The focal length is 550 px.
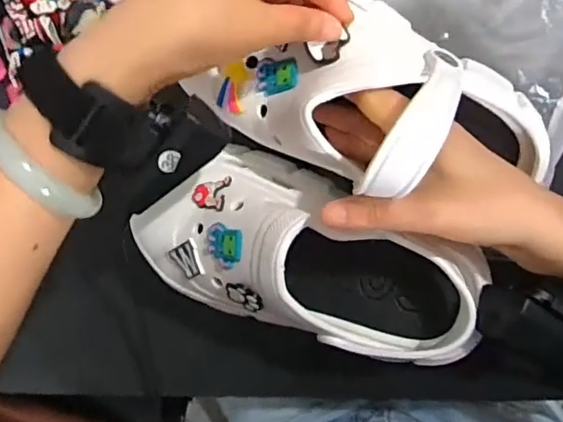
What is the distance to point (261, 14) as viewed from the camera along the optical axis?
0.880ft

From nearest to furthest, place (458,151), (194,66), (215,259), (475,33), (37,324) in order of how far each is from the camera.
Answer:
(194,66)
(458,151)
(215,259)
(475,33)
(37,324)

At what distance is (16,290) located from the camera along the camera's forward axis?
0.285 metres

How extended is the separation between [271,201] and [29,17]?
28.1cm

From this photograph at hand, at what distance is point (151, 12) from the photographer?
25.1 centimetres

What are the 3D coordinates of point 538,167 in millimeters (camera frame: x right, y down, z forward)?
(153, -26, 321)

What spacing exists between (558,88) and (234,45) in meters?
0.230

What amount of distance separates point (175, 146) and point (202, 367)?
23.3cm

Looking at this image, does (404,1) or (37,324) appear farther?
(37,324)

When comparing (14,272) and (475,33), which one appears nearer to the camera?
(14,272)

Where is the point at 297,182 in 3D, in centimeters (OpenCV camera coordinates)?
(1.1, -1.9, 36.9)

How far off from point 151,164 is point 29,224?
0.219 ft

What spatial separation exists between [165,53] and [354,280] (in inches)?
7.48

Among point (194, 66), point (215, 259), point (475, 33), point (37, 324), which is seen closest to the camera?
point (194, 66)

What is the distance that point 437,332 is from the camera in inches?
13.61

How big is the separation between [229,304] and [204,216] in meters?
0.058

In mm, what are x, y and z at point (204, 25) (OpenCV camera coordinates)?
(-35, -85, 252)

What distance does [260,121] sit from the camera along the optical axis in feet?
1.118

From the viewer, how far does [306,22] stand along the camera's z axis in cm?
29.1

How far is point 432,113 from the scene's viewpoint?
257mm

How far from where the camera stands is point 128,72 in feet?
0.820

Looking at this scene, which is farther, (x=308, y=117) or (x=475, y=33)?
(x=475, y=33)

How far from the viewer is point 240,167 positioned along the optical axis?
0.371 meters
